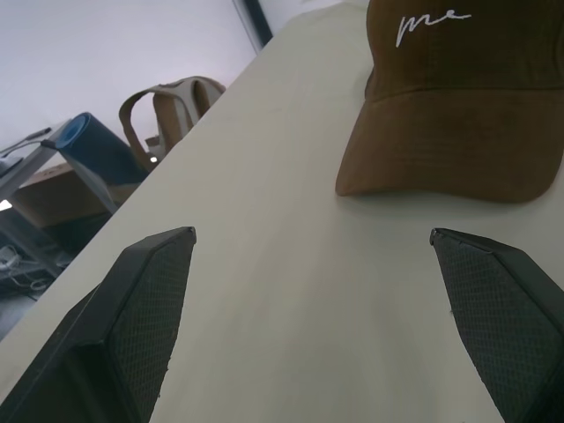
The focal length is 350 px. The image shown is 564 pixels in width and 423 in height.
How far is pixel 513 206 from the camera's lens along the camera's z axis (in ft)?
0.669

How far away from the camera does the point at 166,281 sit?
79 millimetres

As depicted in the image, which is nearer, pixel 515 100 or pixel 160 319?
pixel 160 319

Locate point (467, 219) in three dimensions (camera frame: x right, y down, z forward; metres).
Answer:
(0.113, 0.004, 0.209)

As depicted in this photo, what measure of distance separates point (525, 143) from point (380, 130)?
0.288ft

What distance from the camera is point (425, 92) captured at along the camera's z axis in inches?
9.50

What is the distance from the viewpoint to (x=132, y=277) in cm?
6.6

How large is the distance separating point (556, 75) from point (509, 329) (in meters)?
0.221

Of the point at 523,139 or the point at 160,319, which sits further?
the point at 523,139

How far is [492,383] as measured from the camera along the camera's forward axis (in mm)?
75

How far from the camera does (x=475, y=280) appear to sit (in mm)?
81

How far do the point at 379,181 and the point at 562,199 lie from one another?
0.102 meters

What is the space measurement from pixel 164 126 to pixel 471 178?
3.551 ft

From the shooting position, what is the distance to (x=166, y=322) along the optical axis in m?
0.078

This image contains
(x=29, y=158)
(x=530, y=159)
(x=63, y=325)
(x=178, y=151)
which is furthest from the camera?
(x=29, y=158)

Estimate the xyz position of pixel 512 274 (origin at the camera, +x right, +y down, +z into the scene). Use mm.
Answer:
(47, 13, 69)

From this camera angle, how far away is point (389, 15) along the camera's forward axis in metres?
0.241

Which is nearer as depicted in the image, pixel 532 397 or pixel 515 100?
pixel 532 397

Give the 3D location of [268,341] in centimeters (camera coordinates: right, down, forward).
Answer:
(-0.7, 7.1, 19.0)

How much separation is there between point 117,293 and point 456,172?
0.208 meters

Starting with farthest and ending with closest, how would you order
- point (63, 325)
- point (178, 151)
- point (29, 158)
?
point (29, 158) > point (178, 151) > point (63, 325)

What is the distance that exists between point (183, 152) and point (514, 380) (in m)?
0.437

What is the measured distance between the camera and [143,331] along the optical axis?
0.220ft
